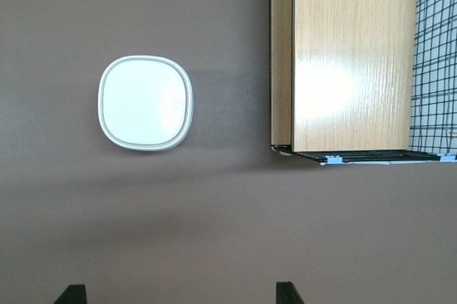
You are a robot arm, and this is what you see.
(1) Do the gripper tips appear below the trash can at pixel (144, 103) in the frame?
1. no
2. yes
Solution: 2
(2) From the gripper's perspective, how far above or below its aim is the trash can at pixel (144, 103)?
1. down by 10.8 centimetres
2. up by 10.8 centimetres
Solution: 2
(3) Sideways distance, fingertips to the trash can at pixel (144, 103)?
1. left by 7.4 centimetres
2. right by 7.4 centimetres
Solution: 1
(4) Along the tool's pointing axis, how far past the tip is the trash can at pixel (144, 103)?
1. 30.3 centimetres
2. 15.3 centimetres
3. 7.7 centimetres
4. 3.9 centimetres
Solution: 1
